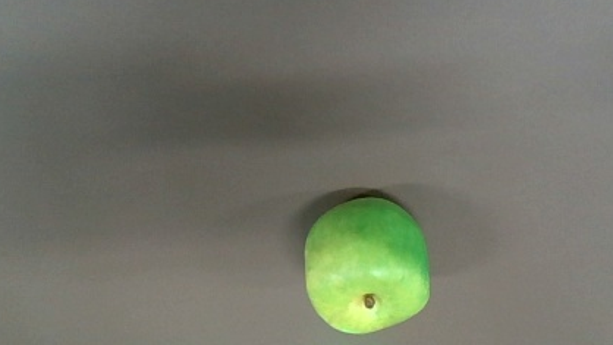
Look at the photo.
measured depth of the apple @ (367, 248) - 32.5 centimetres
the apple @ (367, 248) grasp width - 7.3 centimetres
